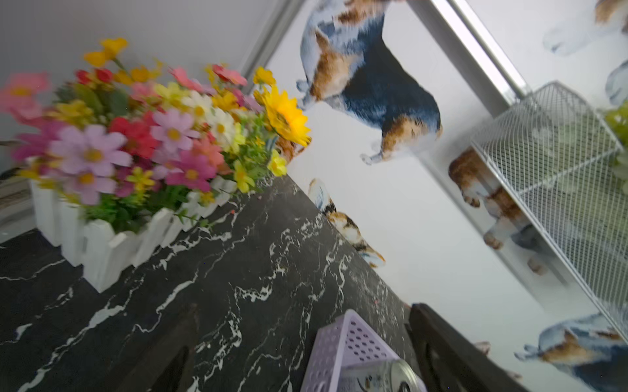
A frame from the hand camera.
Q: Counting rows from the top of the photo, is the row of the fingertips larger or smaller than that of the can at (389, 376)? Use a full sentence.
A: The row number is smaller for the fingertips.
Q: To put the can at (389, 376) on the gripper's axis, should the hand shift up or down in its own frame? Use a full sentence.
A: To aim directly at the can at (389, 376), the end effector must shift, in its own frame, down.
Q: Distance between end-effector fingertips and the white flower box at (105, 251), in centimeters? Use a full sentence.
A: The distance from the fingertips to the white flower box at (105, 251) is 18.1 cm.
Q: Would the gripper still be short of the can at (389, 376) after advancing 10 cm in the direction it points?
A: no
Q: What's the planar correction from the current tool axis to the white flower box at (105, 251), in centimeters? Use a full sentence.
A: The sideways and vertical offset from the gripper's axis to the white flower box at (105, 251) is 16.2 cm to the left and 3.2 cm down.
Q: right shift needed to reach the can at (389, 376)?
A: yes
